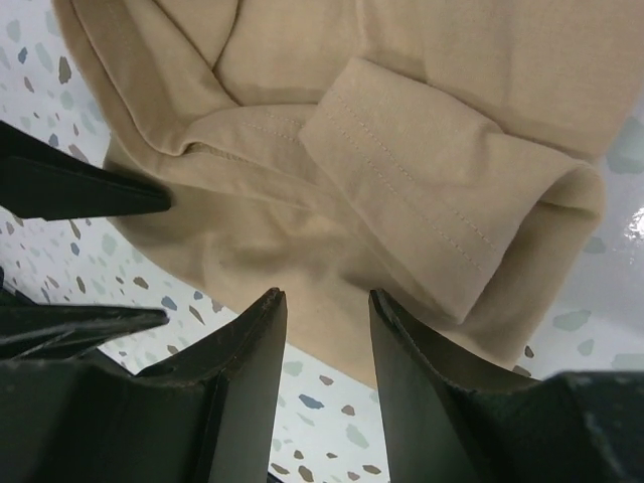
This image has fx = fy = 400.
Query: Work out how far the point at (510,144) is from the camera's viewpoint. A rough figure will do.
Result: Depth: 5 inches.
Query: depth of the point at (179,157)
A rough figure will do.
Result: Its depth is about 7 inches.
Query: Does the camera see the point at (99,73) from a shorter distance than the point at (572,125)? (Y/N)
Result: N
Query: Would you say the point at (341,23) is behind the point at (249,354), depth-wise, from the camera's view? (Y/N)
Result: Y
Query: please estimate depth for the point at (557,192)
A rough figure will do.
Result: Roughly 5 inches.
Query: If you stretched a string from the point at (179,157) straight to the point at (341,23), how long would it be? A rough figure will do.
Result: Close to 3 inches.
